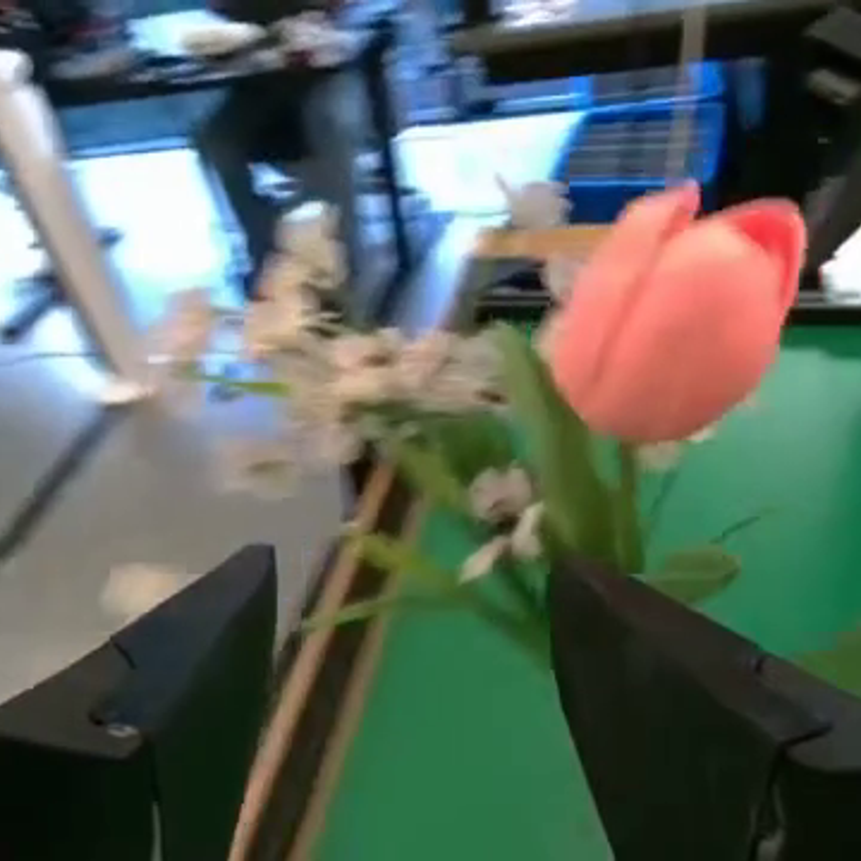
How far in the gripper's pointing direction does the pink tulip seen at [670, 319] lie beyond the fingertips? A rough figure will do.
5 centimetres

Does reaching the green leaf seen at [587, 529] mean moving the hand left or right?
right

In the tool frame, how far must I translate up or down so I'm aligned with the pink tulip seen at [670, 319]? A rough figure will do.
3 centimetres up

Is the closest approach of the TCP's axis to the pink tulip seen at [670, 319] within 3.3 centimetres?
no

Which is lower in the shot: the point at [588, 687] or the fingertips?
the point at [588, 687]

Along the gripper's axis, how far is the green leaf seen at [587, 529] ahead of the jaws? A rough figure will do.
7 centimetres

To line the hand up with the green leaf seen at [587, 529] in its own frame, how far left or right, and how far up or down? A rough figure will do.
5 centimetres right; 3 centimetres down

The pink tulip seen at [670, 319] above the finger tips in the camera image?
yes

